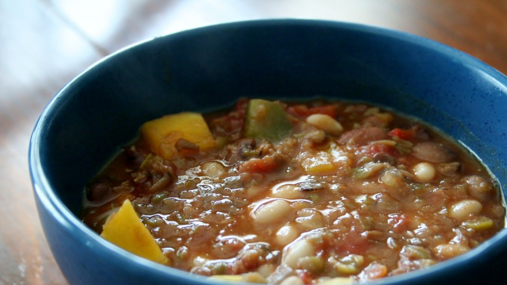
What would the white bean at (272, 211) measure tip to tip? 1.2 centimetres
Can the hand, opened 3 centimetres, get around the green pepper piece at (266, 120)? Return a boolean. True
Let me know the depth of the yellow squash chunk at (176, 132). 34.7 centimetres
